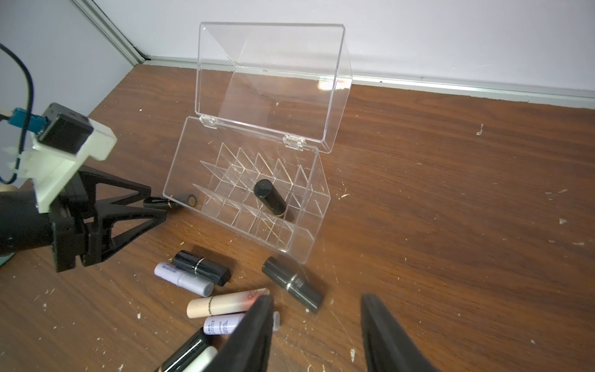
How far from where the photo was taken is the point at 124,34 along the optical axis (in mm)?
541

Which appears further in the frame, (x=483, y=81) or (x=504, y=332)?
(x=483, y=81)

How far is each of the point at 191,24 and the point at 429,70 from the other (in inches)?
18.69

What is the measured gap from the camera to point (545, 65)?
0.268 m

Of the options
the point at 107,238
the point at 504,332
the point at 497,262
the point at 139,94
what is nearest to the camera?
the point at 504,332

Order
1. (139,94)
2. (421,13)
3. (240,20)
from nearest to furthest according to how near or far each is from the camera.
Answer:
(421,13)
(240,20)
(139,94)

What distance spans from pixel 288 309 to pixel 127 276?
0.803 feet

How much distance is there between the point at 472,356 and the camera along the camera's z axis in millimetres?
188

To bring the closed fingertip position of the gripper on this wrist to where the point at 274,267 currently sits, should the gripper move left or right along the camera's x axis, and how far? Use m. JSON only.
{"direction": "left", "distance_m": 0.038}

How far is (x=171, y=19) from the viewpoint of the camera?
444mm

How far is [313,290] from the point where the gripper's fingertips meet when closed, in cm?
14.2

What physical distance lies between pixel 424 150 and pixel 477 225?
10.8 centimetres

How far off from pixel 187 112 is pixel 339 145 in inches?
13.61

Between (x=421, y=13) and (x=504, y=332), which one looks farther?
(x=421, y=13)

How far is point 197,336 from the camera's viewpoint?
0.228 meters

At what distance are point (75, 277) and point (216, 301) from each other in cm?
25.9

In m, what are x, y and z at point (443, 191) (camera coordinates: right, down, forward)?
(0.171, 0.007, 0.260)

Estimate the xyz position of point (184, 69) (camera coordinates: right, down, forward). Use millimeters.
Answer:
(-315, -277, 531)

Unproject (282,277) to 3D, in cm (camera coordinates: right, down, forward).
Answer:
(-2.7, 9.6, 23.3)

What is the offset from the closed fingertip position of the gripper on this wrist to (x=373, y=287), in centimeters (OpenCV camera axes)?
(7.3, 5.4, 13.3)

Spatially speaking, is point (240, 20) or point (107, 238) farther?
point (240, 20)

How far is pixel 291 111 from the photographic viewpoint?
375mm

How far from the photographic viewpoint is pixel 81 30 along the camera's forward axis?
19.42 inches

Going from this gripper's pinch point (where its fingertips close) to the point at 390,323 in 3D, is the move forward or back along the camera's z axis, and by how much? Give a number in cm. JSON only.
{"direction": "back", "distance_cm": 2.2}

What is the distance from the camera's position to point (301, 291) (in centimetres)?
22.4

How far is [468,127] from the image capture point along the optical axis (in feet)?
0.971

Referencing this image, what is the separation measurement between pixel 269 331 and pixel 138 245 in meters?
0.332
